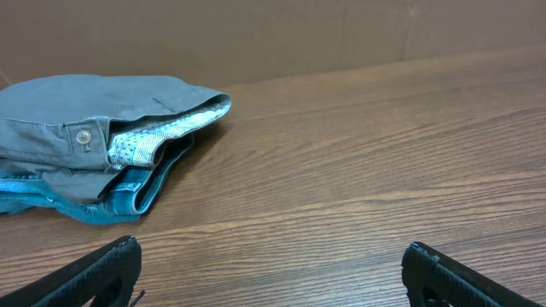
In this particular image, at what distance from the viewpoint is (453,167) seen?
0.339 m

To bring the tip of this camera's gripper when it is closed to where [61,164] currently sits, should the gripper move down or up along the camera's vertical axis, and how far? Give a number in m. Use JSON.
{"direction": "up", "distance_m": 0.023}

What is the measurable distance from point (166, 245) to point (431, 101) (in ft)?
1.513

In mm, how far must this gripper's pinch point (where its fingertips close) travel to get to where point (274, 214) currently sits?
214

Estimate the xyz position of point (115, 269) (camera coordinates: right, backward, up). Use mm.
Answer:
(-47, -81, -34)

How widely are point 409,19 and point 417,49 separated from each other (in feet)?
0.242

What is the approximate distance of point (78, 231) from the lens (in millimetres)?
310

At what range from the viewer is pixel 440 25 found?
1.926 feet

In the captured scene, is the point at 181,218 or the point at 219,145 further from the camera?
the point at 219,145

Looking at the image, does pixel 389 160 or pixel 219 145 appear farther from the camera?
pixel 219 145

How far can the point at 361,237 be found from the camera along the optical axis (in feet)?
0.896

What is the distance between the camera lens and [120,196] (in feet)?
0.963

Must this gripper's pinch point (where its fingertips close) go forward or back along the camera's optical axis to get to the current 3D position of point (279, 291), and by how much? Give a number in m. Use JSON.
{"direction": "forward", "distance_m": 0.143}

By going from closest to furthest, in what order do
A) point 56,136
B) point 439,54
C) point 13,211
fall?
1. point 56,136
2. point 13,211
3. point 439,54

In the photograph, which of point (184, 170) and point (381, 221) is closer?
point (381, 221)

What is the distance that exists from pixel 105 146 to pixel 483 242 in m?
0.382

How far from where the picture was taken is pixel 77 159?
11.07 inches

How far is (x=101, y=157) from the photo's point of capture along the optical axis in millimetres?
283

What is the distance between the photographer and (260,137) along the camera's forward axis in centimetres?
42.6

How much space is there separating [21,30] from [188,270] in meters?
0.524

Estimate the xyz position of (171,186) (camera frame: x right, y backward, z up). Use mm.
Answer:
(-131, -356, -41)

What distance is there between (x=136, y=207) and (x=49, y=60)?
1.354 feet

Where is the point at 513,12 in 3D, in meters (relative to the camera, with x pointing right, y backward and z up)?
(0.517, -0.594, 0.307)

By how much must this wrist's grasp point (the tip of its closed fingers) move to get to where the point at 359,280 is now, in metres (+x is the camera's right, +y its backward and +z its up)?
(0.075, -0.144, -0.076)

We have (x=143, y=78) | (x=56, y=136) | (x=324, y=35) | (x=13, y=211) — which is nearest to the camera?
(x=56, y=136)

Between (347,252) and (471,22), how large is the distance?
618mm

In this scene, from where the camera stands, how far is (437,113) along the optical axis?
438 millimetres
